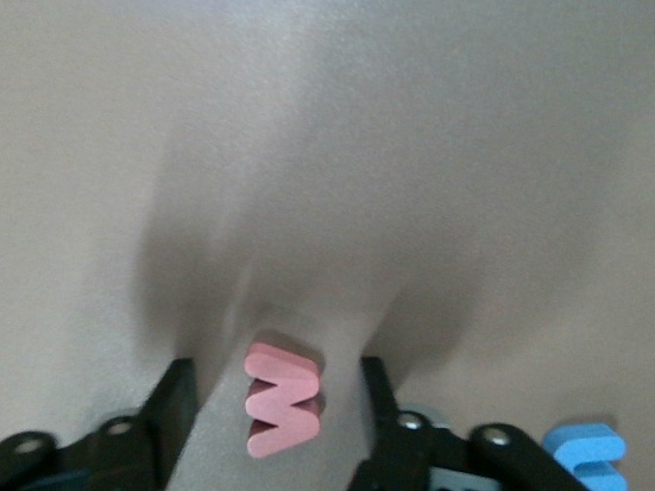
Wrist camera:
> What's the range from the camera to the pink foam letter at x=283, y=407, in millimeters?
146
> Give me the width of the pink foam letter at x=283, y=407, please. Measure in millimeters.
22
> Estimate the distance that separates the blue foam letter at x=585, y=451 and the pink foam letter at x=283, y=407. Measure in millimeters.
98
